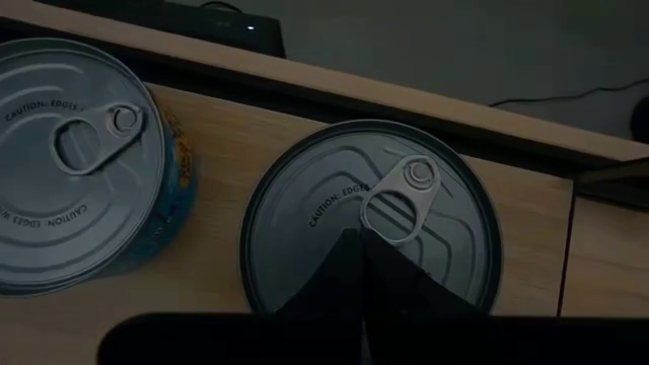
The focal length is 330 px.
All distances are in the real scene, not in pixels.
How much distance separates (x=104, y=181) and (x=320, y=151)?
74mm

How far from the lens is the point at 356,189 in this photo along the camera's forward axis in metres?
0.116

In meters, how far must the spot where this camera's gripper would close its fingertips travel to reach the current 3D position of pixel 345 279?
0.041

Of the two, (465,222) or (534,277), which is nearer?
(465,222)

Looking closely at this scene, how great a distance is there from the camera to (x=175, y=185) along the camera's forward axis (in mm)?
120

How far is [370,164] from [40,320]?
0.483 ft

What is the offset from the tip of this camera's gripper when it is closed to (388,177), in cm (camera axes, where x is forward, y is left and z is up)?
(0.7, -1.1, 2.1)

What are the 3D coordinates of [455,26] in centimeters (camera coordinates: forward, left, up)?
(91.4, -35.9, 44.2)

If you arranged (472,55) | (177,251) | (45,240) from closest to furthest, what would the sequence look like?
1. (45,240)
2. (177,251)
3. (472,55)

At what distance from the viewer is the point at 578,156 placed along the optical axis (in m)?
0.155

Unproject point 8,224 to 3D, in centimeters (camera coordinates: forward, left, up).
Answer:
(10.7, 10.4, -1.3)

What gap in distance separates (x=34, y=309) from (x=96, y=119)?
0.284ft

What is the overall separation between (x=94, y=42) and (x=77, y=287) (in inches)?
4.32

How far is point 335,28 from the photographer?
899 millimetres

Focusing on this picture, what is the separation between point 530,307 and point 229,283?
0.127 meters

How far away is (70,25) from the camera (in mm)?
154

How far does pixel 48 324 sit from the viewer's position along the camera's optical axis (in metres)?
0.133

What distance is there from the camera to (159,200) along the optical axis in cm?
11.2

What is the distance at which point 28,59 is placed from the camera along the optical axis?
0.115 metres

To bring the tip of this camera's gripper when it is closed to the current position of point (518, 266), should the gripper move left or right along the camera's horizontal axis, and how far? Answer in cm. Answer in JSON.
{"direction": "right", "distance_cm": 7.1}

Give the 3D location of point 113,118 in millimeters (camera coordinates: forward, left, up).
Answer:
(112, 74, 23)

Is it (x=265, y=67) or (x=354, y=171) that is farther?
(x=265, y=67)

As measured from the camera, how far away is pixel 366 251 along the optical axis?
8.5cm

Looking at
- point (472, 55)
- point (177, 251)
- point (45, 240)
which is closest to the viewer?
point (45, 240)

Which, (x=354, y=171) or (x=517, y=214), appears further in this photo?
(x=517, y=214)

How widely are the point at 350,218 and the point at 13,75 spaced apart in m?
0.127

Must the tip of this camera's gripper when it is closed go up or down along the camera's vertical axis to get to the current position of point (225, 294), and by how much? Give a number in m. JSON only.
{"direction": "down", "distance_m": 0.026}
